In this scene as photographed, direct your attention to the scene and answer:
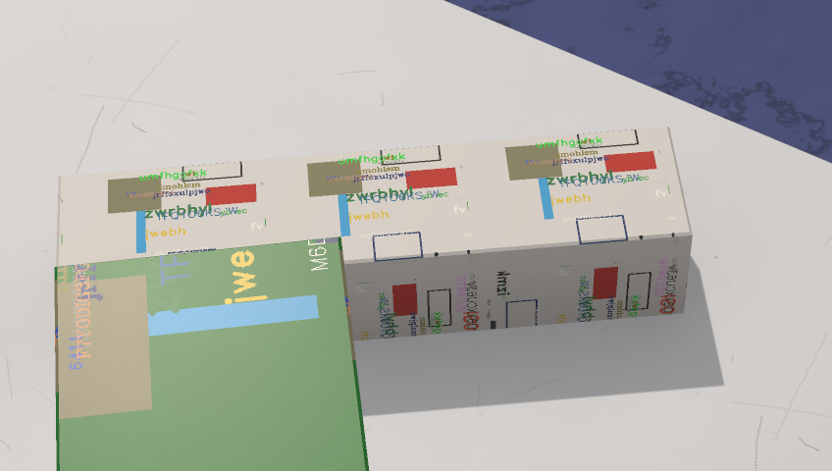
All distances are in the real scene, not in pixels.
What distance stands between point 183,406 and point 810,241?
299 millimetres

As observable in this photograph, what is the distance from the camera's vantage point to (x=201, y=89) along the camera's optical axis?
76.1 centimetres

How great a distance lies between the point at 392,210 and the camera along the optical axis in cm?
67.0

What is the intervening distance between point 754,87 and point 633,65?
0.116 meters

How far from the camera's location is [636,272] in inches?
26.50

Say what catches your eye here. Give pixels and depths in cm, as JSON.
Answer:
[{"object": "box", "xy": [426, 226], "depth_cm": 66.6}]

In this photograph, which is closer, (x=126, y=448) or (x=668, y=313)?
(x=126, y=448)

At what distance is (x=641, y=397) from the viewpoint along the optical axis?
0.672m

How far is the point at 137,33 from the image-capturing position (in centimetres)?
77.9

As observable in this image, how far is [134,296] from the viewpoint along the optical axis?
49.4 cm

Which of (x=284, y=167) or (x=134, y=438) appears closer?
(x=134, y=438)

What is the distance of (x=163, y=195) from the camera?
67.6 centimetres

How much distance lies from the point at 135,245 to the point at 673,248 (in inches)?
6.50

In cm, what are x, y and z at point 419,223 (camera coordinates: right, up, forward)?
(0.1, 0.4, 66.6)

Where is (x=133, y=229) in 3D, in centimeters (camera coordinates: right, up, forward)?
(-8.7, 0.2, 66.8)

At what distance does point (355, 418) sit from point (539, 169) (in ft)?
0.730

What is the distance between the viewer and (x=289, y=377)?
0.479 meters
